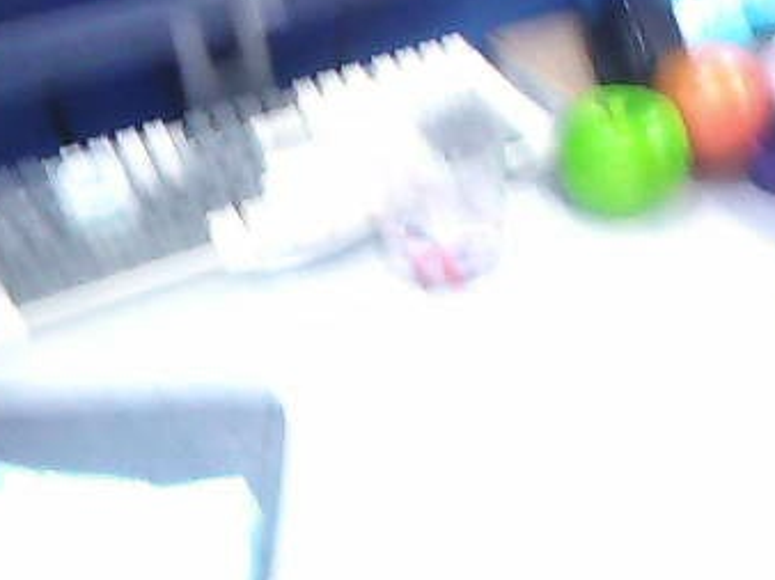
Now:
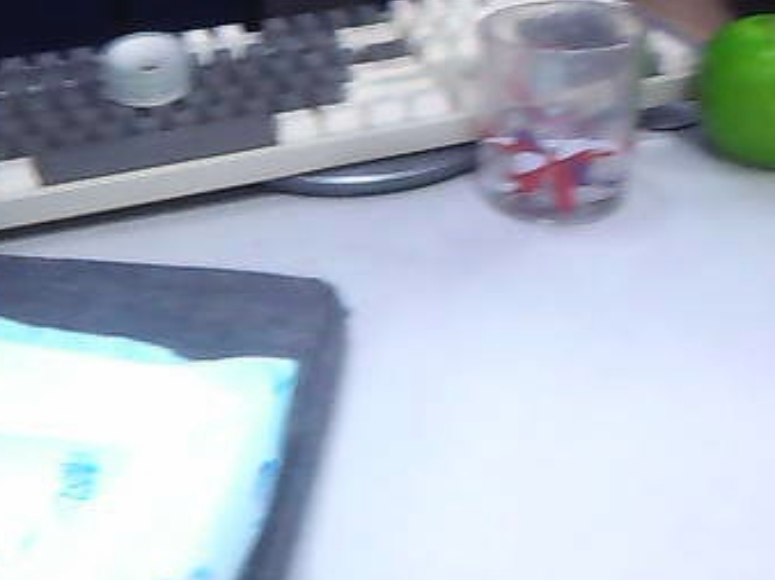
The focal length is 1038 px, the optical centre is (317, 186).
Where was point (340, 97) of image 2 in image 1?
[259, 190]
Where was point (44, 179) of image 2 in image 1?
[17, 299]
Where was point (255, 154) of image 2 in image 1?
[193, 253]
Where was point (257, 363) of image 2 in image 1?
[224, 489]
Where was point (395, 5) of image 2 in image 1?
[298, 85]
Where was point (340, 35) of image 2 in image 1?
[253, 124]
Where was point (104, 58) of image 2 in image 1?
[51, 177]
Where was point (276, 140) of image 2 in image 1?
[209, 238]
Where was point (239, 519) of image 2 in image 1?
out of view
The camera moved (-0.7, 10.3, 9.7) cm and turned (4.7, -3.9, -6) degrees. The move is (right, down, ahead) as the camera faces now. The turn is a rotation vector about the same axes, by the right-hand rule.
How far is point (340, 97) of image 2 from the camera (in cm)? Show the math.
Same point in image 1: (259, 190)
Lens distortion: small
Without the rotation = (259, 190) rotated by (-4.7, 3.9, 6) degrees = (325, 273)
Parallax in y = 273 - 97 = 176 px
Pixels from centre = 273 - 186 = 87 px
Depth = (focal length * move down - pixels from centre * move ahead) / parallax = (1038 * 10.3 - 87 * 9.7) / 176 = (10691.4 - 843.9) / 176 = 9847.5 / 176 = 56.0 cm
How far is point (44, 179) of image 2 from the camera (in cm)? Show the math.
Same point in image 1: (17, 299)
Lens distortion: small
Without the rotation = (17, 299) rotated by (-4.7, 3.9, 6) degrees = (75, 355)
Parallax in y = 355 - 179 = 176 px
Pixels from centre = 355 - 186 = 169 px
Depth = (focal length * move down - pixels from centre * move ahead) / parallax = (1038 * 10.3 - 169 * 9.7) / 176 = (10691.4 - 1639.3) / 176 = 9052.1 / 176 = 51.4 cm
